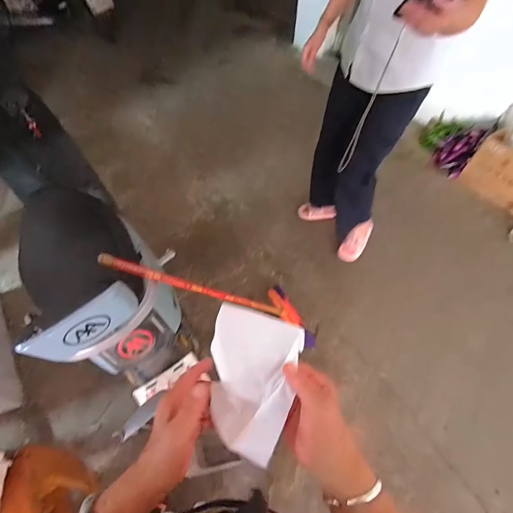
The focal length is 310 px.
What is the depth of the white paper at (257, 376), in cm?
35.8
